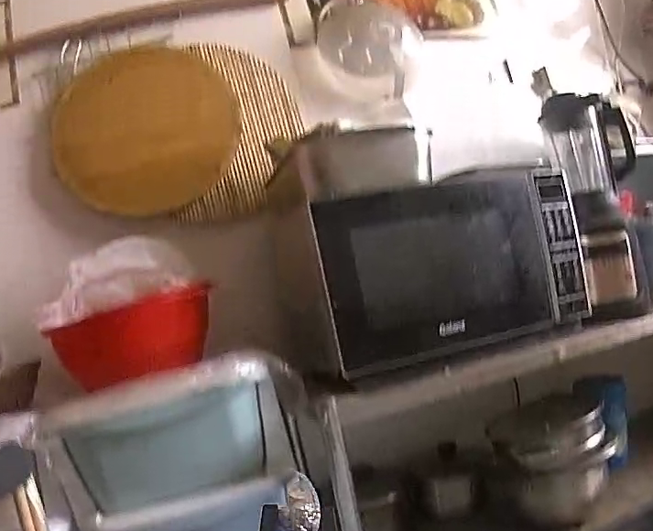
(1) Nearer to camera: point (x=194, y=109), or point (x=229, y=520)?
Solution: point (x=229, y=520)
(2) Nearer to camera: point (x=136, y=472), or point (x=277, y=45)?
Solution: point (x=136, y=472)
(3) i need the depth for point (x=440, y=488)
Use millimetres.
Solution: 1021
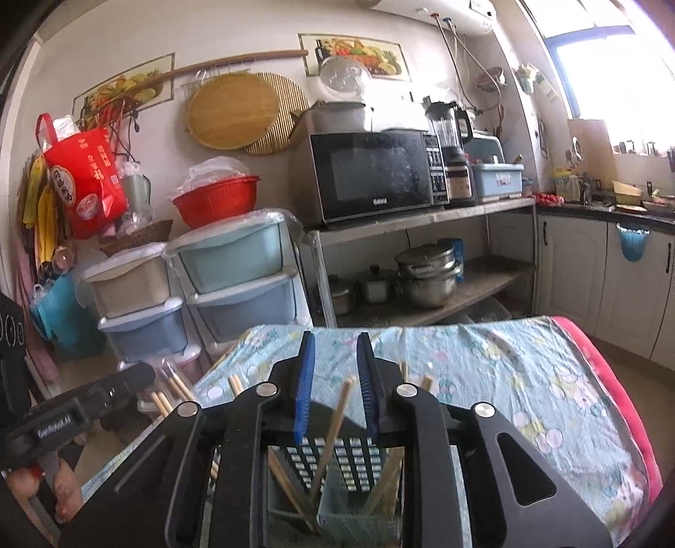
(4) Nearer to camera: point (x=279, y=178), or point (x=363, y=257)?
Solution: point (x=279, y=178)
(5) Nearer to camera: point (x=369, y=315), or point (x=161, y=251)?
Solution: point (x=161, y=251)
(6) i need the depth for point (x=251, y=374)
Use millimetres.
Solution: 484
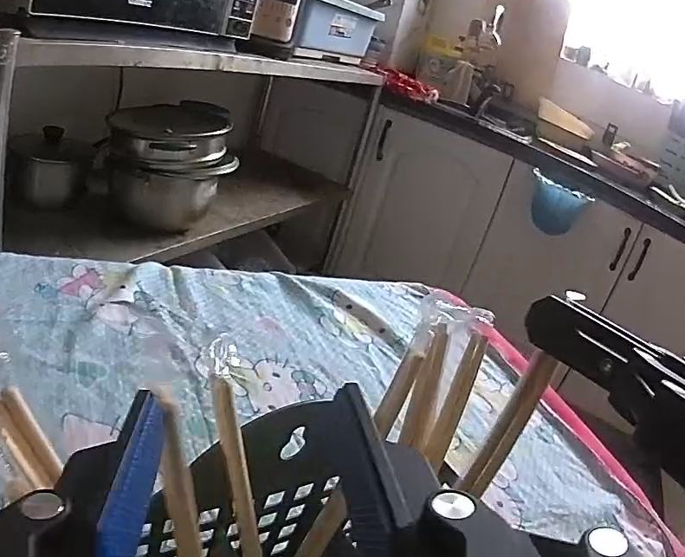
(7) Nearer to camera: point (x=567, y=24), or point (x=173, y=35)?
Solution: point (x=173, y=35)
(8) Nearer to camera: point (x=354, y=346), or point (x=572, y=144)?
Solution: point (x=354, y=346)
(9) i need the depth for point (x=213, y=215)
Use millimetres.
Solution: 1091
